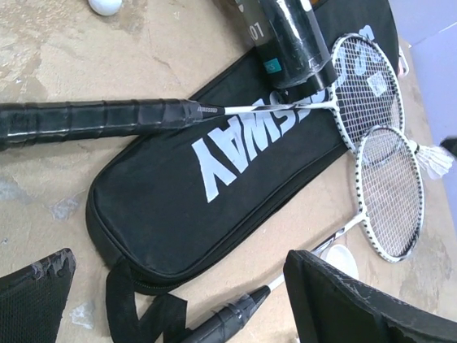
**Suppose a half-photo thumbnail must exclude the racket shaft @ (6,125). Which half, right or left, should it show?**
right

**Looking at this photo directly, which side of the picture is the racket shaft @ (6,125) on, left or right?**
left

